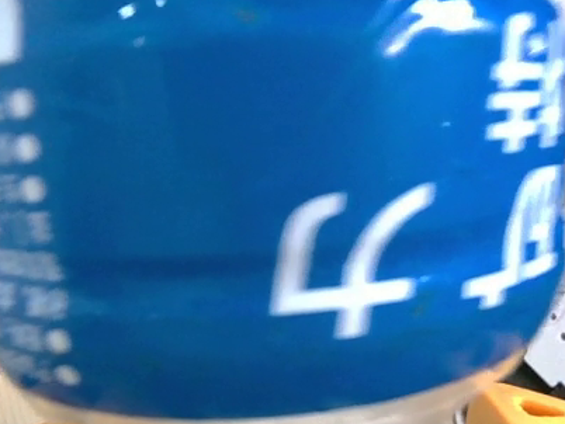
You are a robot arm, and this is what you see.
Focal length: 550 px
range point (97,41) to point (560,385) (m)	0.448
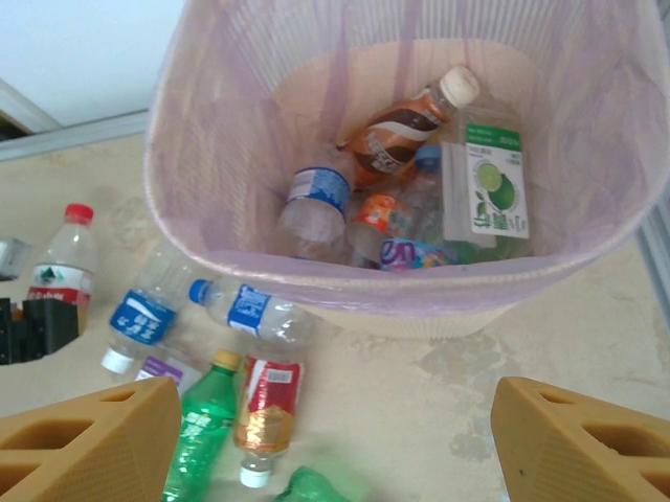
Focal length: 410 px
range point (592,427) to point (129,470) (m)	0.082
